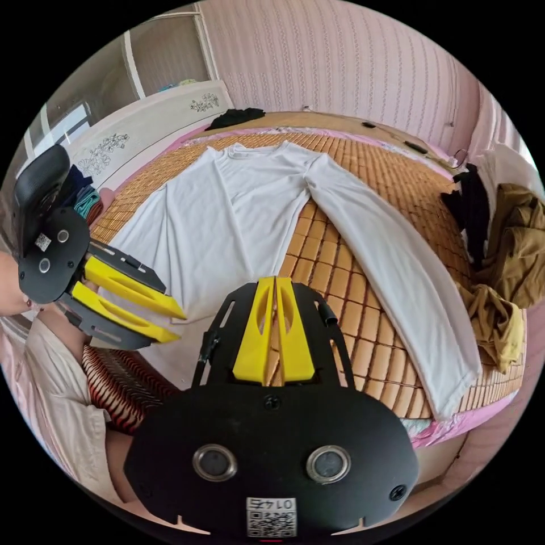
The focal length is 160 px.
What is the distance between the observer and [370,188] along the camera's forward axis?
299mm

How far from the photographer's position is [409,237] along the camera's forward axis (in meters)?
0.21

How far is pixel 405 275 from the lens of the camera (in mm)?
188

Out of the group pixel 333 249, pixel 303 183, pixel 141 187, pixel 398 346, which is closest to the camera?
pixel 398 346

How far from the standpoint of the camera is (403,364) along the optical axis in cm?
13.9

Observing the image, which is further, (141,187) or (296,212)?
(141,187)

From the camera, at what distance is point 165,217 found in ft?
1.04

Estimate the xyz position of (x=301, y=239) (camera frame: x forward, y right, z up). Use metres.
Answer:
(0.243, 0.044, 0.061)

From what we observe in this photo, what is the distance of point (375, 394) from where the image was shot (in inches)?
5.09

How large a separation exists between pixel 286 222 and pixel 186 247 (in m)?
0.18

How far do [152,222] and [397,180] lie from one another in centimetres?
67.9

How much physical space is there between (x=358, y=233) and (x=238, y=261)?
0.20 meters

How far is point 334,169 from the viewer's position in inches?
13.48

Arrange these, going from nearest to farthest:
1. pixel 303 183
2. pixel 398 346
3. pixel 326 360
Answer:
pixel 326 360 < pixel 398 346 < pixel 303 183

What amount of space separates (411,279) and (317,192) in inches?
8.78

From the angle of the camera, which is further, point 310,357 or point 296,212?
point 296,212

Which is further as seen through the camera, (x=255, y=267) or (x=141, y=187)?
(x=141, y=187)

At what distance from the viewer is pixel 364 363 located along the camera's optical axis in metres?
0.15

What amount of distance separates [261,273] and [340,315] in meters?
0.12

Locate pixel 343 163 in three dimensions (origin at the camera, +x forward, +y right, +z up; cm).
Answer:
(36.6, 20.6, 33.3)

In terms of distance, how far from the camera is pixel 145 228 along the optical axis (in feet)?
1.04

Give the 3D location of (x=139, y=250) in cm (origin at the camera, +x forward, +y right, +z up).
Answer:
(28.2, -29.9, 6.3)

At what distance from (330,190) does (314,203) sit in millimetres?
53
